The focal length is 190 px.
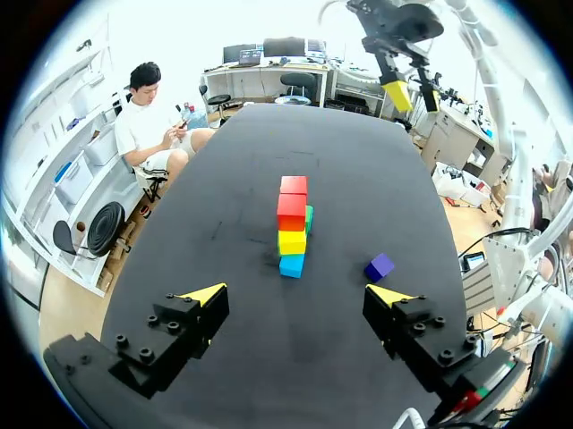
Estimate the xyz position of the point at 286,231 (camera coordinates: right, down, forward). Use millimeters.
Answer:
(-11, 14, 216)

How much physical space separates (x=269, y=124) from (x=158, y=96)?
1.160 metres

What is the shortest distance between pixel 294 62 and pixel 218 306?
290.7 centimetres

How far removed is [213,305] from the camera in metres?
0.081

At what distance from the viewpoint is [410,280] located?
0.270 metres

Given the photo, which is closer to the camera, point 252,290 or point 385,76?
point 385,76

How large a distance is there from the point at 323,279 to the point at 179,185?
382 mm

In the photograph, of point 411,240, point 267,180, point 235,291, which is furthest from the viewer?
point 267,180

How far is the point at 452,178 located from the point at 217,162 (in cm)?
204.6

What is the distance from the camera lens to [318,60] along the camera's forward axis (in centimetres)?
200.7

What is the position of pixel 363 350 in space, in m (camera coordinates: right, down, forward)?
(0.097, 0.187, 0.206)

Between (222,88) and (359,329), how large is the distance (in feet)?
11.602

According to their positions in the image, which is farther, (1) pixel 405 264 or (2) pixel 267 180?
(2) pixel 267 180

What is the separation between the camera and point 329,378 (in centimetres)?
18.3

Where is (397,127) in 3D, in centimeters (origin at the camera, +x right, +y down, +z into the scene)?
(42.3, -38.1, 63.5)

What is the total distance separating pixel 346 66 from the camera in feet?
6.010

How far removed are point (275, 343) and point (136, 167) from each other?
1.390 metres

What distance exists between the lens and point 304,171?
42.2 cm

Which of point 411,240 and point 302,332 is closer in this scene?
point 302,332

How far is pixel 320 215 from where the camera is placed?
347mm

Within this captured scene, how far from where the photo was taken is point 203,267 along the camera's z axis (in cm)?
27.6

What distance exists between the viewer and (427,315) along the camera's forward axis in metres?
0.058

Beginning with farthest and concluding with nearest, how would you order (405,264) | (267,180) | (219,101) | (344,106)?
(344,106) → (219,101) → (267,180) → (405,264)
